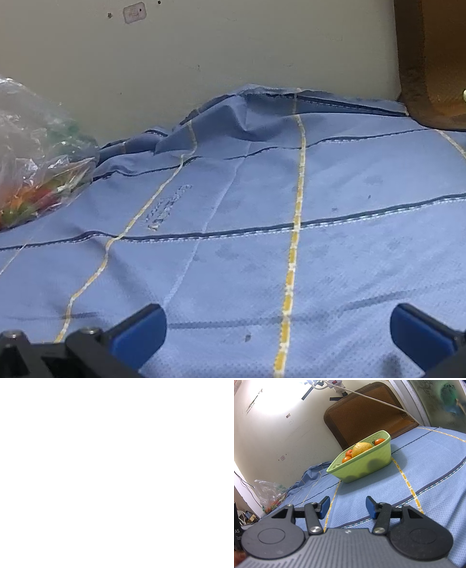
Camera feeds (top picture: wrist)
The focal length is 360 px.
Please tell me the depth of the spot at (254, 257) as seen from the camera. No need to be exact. 24 cm
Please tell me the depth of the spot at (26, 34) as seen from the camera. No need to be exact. 49 cm
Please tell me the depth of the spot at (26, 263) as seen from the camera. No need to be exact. 33 cm
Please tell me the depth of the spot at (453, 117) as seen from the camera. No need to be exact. 37 cm
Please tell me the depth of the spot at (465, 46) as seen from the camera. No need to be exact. 40 cm
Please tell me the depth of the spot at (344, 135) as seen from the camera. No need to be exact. 39 cm
